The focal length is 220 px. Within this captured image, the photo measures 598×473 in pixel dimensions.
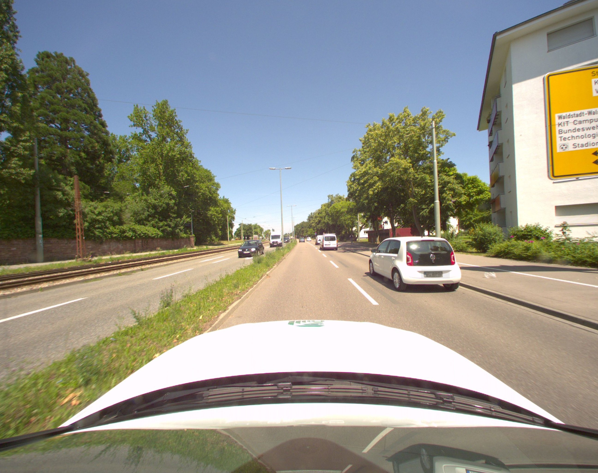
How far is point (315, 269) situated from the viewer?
10.6 m

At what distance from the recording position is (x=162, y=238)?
35202 millimetres

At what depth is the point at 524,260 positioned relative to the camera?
31.9ft

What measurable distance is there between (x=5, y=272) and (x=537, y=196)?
32.7 meters

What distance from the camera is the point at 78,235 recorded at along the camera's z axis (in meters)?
22.1

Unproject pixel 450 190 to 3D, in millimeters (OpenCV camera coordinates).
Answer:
(11301, -3343, 17110)

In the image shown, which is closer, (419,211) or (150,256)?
(419,211)

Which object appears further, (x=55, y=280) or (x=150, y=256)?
(x=150, y=256)

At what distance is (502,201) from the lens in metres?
18.6

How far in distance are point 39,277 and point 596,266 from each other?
24111mm

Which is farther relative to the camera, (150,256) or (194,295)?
(150,256)

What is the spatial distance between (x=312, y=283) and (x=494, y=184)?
24.8 metres

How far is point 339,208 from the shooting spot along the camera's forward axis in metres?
48.6

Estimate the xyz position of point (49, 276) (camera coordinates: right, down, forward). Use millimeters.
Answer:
(-13569, 2163, 11941)

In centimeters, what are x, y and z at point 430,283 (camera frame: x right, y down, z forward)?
(298, 113, 524)

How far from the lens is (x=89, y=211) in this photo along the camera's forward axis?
23.7m

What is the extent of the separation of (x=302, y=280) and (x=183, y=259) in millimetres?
15402

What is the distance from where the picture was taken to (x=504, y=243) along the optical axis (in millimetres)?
10906

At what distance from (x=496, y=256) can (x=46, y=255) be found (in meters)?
33.7

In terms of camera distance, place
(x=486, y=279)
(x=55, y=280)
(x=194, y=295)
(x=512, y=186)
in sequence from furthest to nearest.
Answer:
(x=512, y=186)
(x=55, y=280)
(x=486, y=279)
(x=194, y=295)

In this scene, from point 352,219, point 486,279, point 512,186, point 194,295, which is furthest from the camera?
point 352,219

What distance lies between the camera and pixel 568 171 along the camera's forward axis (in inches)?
246

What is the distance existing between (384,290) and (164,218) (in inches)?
1548
